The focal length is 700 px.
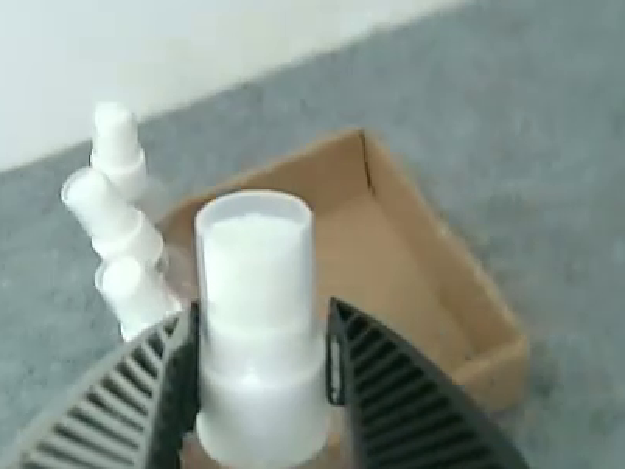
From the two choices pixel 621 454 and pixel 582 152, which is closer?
pixel 621 454

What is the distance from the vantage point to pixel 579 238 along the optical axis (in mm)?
384

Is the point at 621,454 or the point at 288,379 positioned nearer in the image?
the point at 288,379

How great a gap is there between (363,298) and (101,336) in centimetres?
14.9

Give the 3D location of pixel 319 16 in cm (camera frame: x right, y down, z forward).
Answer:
(0.5, -16.2, 51.5)

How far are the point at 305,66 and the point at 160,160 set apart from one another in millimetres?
130

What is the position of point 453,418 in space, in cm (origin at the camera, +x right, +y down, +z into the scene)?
(1.9, 2.5, 9.8)

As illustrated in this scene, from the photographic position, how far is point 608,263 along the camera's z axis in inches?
14.65

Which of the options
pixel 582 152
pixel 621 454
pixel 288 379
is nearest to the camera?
pixel 288 379

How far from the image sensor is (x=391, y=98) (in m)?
0.478

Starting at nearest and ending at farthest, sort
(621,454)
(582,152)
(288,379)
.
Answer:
1. (288,379)
2. (621,454)
3. (582,152)

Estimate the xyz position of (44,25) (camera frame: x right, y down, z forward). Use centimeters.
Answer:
(-17.5, -13.6, 44.9)

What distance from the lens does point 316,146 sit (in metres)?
0.381

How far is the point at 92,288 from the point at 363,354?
334 mm

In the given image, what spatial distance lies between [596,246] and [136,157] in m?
0.245

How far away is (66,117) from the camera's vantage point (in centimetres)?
50.2

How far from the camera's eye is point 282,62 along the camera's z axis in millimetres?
525

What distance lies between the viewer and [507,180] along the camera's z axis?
416 mm

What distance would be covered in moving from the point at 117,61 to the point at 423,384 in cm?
43.4

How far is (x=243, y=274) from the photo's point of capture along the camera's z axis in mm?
114

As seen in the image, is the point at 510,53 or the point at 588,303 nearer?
the point at 588,303

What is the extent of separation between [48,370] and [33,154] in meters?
0.194

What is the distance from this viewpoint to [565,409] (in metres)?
0.329
